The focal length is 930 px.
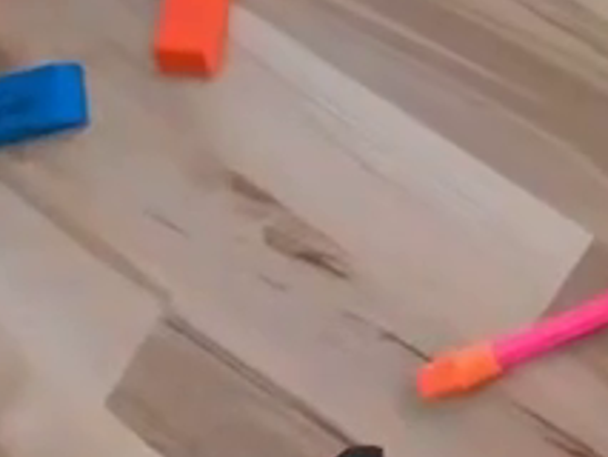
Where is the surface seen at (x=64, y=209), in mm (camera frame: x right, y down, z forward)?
(-79, -5, 325)

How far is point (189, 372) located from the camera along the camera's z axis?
11.76 inches

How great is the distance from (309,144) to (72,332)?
0.334 ft

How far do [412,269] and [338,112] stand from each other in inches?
2.16

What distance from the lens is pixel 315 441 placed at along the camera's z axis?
0.28m

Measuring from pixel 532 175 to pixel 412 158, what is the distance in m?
0.04

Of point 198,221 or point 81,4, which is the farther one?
point 81,4

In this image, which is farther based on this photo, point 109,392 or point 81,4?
point 81,4

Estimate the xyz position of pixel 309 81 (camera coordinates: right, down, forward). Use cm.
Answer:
(0.3, -4.5, 29.7)

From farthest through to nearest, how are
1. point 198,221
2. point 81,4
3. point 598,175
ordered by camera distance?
point 81,4, point 198,221, point 598,175

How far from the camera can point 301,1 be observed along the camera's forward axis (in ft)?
0.99

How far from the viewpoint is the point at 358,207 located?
0.934ft

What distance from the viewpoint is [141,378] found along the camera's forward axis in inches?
12.02

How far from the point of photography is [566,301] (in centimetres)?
25.6

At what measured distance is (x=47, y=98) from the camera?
32.9 centimetres

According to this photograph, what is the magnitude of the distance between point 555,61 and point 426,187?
0.05m

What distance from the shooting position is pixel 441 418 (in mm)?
265

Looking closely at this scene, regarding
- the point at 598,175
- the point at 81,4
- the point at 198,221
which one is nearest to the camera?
the point at 598,175

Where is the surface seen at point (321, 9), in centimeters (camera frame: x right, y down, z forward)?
(0.7, -6.8, 30.0)

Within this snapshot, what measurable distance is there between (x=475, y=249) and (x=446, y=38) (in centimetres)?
6.5

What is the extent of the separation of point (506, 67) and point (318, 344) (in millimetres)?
100

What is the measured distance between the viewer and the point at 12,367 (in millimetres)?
325

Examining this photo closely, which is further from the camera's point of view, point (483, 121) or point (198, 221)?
point (198, 221)
